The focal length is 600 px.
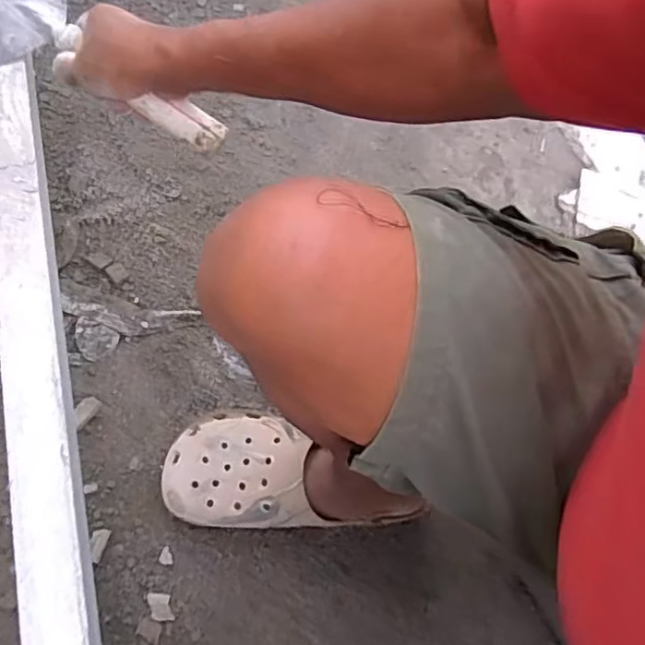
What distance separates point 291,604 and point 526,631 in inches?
9.71

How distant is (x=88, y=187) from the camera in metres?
0.726

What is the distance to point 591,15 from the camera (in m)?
0.263

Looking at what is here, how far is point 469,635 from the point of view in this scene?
727mm

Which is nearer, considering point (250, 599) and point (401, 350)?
point (401, 350)

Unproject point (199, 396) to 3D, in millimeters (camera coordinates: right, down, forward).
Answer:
(-146, 84, 709)

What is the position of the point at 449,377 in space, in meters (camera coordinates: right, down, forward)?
(0.063, 0.026, 0.345)

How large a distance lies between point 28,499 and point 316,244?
27.2cm

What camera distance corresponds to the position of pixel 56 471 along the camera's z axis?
41.3cm

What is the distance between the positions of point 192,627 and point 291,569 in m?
0.117

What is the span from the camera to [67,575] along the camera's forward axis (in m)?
0.402

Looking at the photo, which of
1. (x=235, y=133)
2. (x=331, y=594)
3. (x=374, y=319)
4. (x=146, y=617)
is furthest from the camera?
(x=235, y=133)

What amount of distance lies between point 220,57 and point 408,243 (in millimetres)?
191

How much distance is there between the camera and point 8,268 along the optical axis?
0.443 meters

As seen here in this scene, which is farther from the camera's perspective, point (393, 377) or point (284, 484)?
point (284, 484)

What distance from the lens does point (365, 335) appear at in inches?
12.75

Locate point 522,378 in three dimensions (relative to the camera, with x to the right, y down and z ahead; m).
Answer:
(0.105, 0.027, 0.368)

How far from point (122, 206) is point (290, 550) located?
44.6 centimetres

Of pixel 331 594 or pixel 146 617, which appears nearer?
pixel 146 617

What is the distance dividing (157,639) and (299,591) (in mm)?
154

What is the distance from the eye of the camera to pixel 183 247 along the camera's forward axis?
2.432 feet

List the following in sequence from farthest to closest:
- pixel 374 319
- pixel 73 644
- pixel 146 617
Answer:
pixel 146 617, pixel 73 644, pixel 374 319

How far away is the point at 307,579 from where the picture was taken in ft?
2.286
